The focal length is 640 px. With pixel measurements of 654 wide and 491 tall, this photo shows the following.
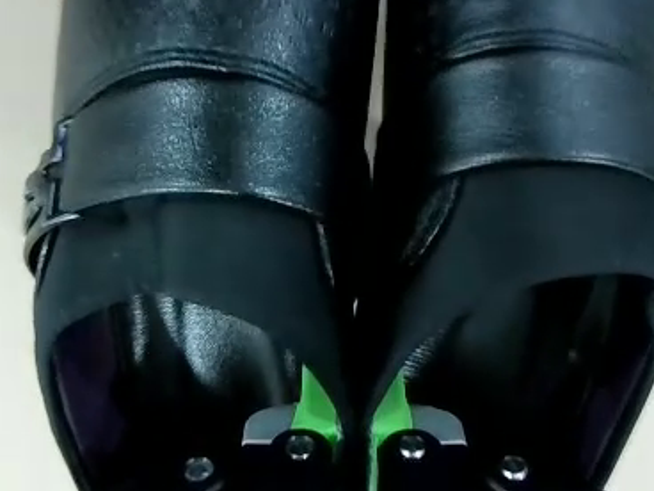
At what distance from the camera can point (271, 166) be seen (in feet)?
0.36

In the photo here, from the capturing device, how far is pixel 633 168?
9.9cm

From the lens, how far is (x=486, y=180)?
0.343 feet

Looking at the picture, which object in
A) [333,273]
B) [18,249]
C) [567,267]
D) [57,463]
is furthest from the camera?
[57,463]

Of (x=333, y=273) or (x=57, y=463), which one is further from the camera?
(x=57, y=463)

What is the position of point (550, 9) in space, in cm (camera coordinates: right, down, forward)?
(4.3, -4.5, 11.2)

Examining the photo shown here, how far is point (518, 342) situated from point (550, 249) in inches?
1.30

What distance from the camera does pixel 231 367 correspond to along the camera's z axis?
136mm

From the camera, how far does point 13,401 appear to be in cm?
29.9

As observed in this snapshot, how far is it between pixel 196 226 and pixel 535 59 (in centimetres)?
6.6

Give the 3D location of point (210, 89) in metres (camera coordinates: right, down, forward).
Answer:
(-0.021, -0.027, 0.110)

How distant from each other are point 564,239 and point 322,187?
4.3 centimetres

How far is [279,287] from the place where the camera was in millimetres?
107

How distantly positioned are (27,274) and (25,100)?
0.08m

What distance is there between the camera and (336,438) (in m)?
0.11

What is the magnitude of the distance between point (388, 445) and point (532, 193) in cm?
4.9

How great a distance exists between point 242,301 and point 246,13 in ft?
0.18

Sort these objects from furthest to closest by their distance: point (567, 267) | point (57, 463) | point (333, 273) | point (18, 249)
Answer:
point (57, 463), point (18, 249), point (333, 273), point (567, 267)

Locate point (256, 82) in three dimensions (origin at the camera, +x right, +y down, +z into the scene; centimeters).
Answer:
(-1.3, -2.9, 11.2)

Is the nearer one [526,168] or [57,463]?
[526,168]

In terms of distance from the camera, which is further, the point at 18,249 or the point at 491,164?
the point at 18,249

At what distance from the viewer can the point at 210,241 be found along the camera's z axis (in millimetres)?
104

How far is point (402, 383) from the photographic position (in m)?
0.12
